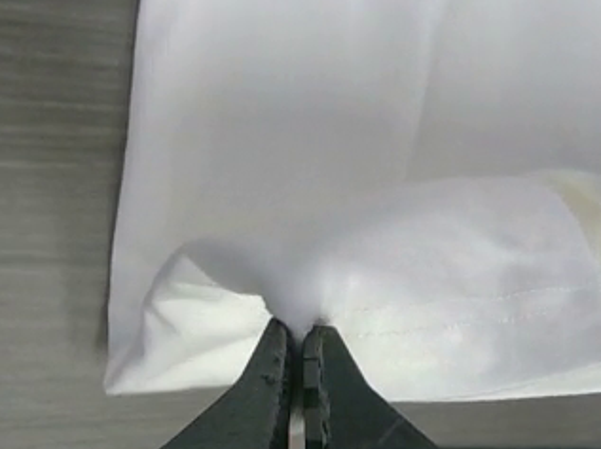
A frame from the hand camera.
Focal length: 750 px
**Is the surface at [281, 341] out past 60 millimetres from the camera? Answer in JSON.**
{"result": true}

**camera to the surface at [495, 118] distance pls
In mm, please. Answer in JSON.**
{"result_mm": 312}

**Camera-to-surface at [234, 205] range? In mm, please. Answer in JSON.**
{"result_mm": 280}

